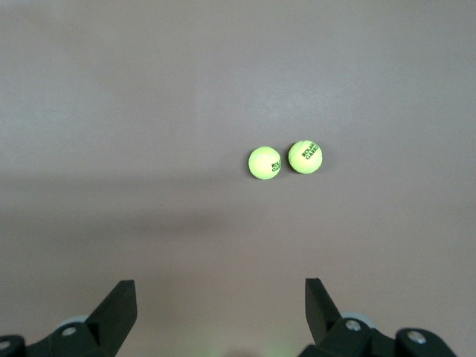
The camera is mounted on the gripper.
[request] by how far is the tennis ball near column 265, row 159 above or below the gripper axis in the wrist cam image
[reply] 2.0 inches up
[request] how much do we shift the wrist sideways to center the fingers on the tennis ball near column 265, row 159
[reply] 2.6 inches to the right
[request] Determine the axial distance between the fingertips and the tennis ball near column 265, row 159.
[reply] 16.6 inches
